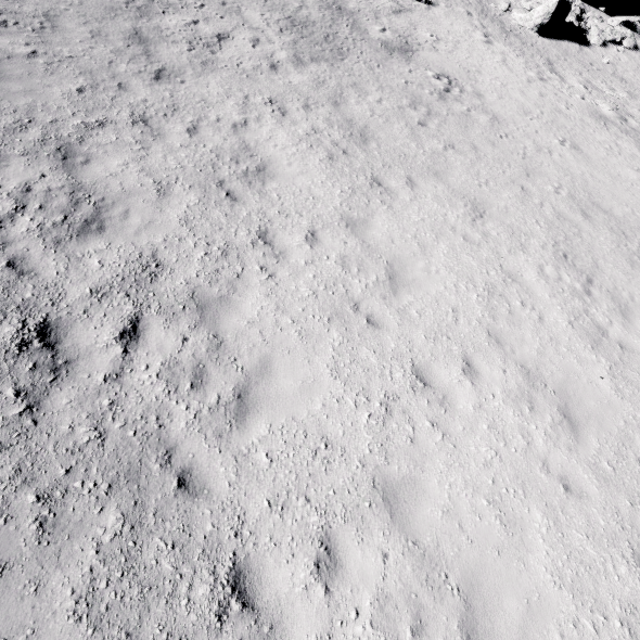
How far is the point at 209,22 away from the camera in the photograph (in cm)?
1184

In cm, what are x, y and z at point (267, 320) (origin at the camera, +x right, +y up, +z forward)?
(-95, -1, 616)

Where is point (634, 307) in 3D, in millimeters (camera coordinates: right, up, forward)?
(7877, 320, 8962)

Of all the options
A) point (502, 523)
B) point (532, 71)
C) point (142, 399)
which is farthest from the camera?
point (532, 71)

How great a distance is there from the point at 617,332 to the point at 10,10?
53.5 feet

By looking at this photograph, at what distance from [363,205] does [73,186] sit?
20.4 feet

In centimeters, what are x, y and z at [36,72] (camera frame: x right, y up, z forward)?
(-621, 542, 735)

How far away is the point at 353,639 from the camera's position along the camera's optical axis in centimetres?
405

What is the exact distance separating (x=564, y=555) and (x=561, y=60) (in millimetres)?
31027

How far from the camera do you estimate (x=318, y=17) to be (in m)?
15.7

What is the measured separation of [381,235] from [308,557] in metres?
6.55

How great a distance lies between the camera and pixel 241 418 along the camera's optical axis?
5.11 meters

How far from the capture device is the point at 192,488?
14.5 ft

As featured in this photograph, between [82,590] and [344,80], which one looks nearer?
[82,590]

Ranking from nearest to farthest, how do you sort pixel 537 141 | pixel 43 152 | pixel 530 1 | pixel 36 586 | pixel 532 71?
pixel 36 586 < pixel 43 152 < pixel 537 141 < pixel 532 71 < pixel 530 1

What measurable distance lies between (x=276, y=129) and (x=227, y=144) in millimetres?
1823

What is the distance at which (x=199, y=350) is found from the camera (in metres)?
5.44

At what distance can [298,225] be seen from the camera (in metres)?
7.76

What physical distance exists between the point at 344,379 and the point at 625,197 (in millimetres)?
13621

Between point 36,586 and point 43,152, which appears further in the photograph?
point 43,152

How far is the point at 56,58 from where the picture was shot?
7.85 meters

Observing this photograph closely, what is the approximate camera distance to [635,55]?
1108 inches

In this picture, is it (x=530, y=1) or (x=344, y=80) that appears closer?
(x=344, y=80)
